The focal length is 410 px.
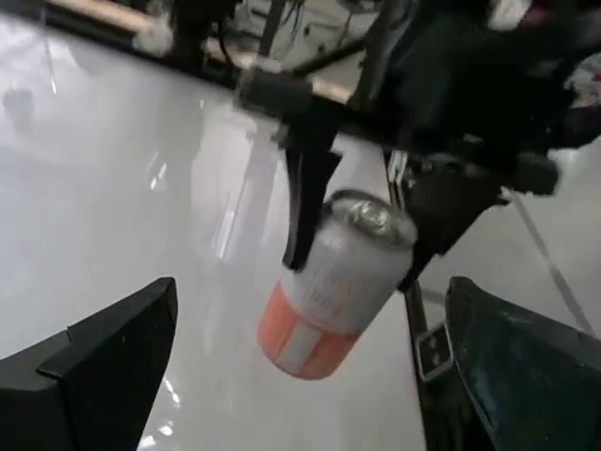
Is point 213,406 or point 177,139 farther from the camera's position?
point 177,139

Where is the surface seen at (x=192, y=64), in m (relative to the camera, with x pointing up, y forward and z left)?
(0.265, 0.658, 0.178)

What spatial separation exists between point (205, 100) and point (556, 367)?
64.0 centimetres

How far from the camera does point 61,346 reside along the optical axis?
66mm

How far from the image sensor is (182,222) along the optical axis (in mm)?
432

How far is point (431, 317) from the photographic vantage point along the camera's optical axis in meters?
0.458

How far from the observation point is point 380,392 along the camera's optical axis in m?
0.375

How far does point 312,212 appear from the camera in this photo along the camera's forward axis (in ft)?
0.718

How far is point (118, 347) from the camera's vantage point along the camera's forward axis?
2.88 inches

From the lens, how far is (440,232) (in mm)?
241

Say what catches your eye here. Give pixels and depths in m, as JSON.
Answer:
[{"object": "orange-bodied can", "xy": [334, 301], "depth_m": 0.230}]

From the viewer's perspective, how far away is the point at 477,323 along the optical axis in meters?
0.092

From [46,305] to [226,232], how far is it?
189 millimetres

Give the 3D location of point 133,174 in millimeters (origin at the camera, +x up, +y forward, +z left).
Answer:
(59, 457, 193)

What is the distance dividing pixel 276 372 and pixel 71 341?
0.992 ft

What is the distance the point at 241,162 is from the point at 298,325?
1.153 ft

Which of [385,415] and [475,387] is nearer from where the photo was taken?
[475,387]

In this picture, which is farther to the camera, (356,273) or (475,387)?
(356,273)
